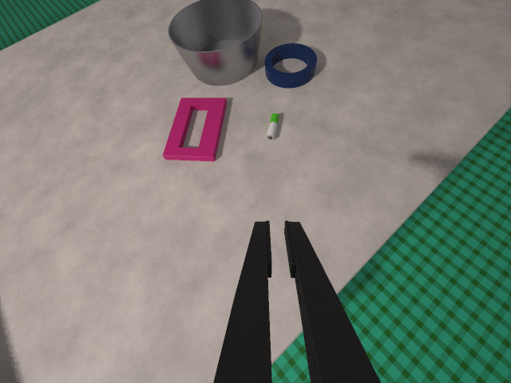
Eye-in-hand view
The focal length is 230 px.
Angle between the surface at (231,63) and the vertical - 12°
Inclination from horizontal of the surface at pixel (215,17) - 78°
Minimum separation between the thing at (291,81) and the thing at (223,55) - 2 cm
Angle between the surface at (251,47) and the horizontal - 79°
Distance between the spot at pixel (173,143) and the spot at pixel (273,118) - 18 cm
